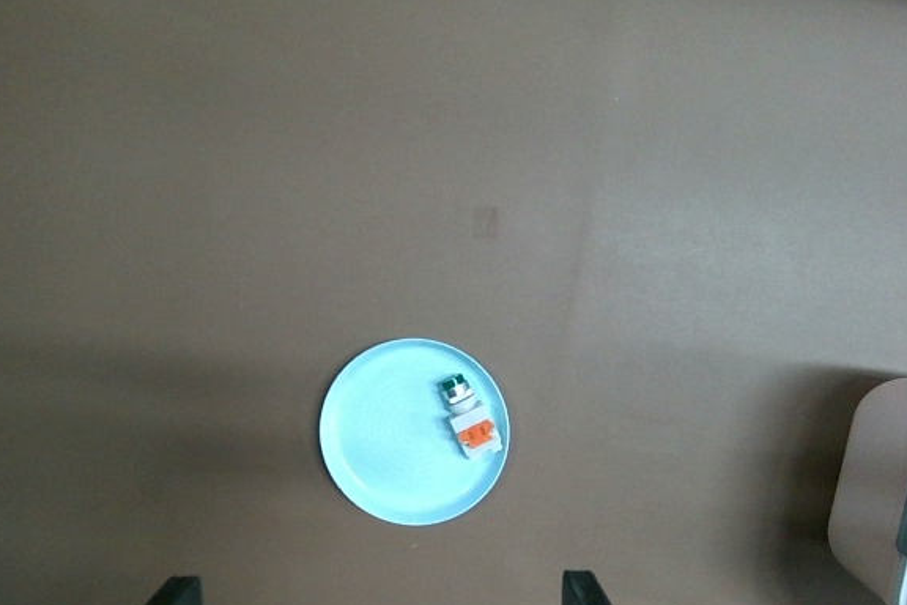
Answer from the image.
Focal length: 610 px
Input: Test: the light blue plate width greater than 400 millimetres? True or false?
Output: false
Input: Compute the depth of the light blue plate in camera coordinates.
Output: approximately 608 millimetres
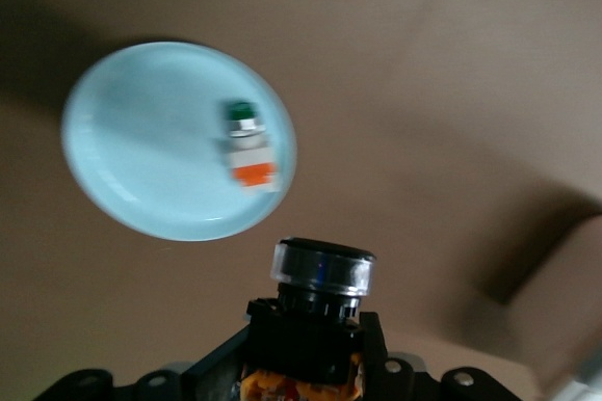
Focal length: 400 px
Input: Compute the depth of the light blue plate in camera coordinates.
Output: approximately 351 millimetres
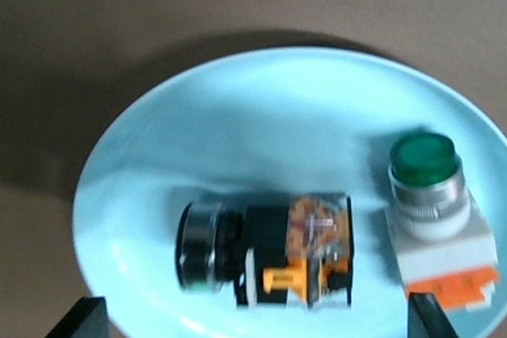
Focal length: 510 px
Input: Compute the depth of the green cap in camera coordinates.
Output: approximately 186 millimetres
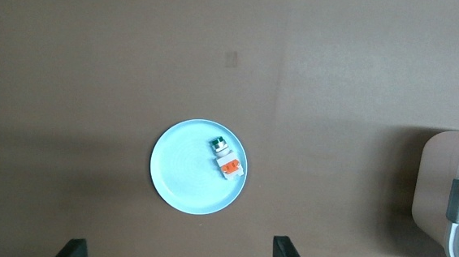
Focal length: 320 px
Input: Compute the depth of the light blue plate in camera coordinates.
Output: approximately 615 millimetres
